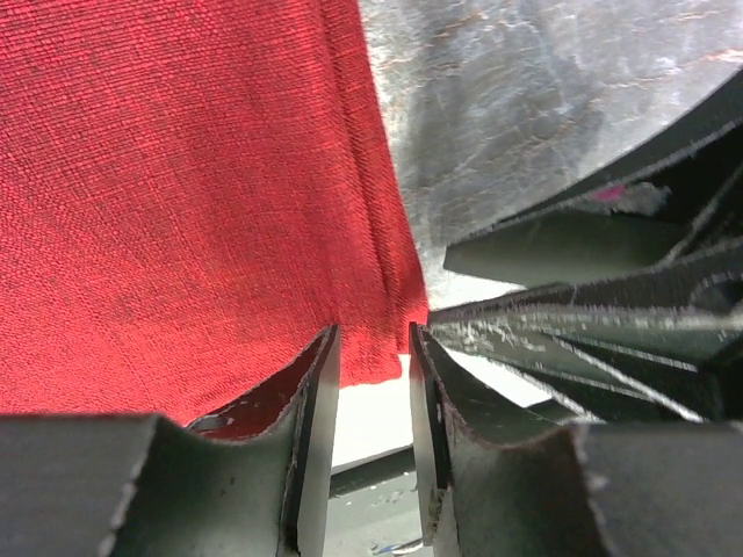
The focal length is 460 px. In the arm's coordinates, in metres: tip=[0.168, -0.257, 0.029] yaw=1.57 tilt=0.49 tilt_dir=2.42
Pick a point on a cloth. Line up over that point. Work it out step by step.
Cloth: at (202, 214)
Spot straight below the gripper: (361, 317)
Gap right in the picture ~ -0.045 m
Gap up in the picture ~ 0.042 m
Picture right, in the arm's axes = (cos(yaw), sin(yaw)) = (cos(1.57), sin(1.57)) = (0.001, 1.000)
Picture up, in the arm's axes = (-sin(yaw), cos(yaw)) = (-1.000, 0.001)
Move = gap right * picture right + gap up * picture up = -0.045 * (0.001, 1.000) + 0.042 * (-1.000, 0.001) = (-0.042, -0.045) m
Goal = tip + move = (0.168, -0.257) + (-0.042, -0.045) = (0.126, -0.302) m
Distance to move = sqrt((-0.042)**2 + (-0.045)**2) = 0.062 m
Lined up before the move (within 0.02 m)? 0.062 >= 0.02, so no
